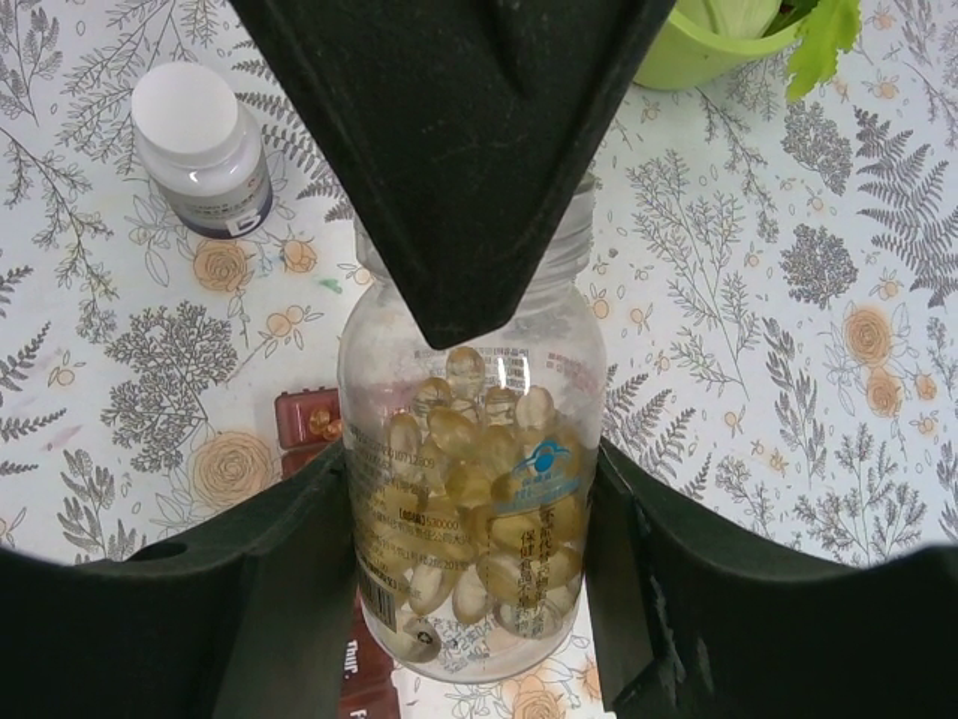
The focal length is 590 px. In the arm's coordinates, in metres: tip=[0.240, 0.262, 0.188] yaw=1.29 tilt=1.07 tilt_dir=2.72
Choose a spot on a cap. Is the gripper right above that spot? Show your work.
Cap: pixel (184, 105)
Where the gripper would land: (474, 441)
Offset right in the image ≈ -0.096 m
Offset up in the image ≈ 0.131 m
Image right, in the arm's axes = (cos(yaw), sin(yaw)) = (cos(1.29), sin(1.29)) = (0.277, 0.961)
Image up, in the arm's axes = (-sin(yaw), cos(yaw)) = (-0.961, 0.277)
Move = offset right * image right + offset up * image up = -0.096 * (0.277, 0.961) + 0.131 * (-0.961, 0.277) = (-0.152, -0.056) m
Target = tip + move = (0.240, 0.262) + (-0.152, -0.056) = (0.088, 0.206) m
Length of the move = sqrt((-0.152)^2 + (-0.056)^2) = 0.162 m
Lined up (within 0.02 m)? 0.162 >= 0.02, so no
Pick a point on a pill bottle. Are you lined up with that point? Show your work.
Pill bottle: pixel (470, 441)
Where the gripper would land: (474, 441)
Offset right in the image ≈ -0.014 m
Offset up in the image ≈ -0.003 m
Image right, in the arm's axes = (cos(yaw), sin(yaw)) = (cos(1.29), sin(1.29)) = (0.277, 0.961)
Image up, in the arm's axes = (-sin(yaw), cos(yaw)) = (-0.961, 0.277)
Move = offset right * image right + offset up * image up = -0.014 * (0.277, 0.961) + (-0.003) * (-0.961, 0.277) = (-0.001, -0.014) m
Target = tip + move = (0.240, 0.262) + (-0.001, -0.014) = (0.239, 0.248) m
Length of the move = sqrt((-0.001)^2 + (-0.014)^2) = 0.014 m
Lined up (within 0.02 m)? 0.014 < 0.02, so yes
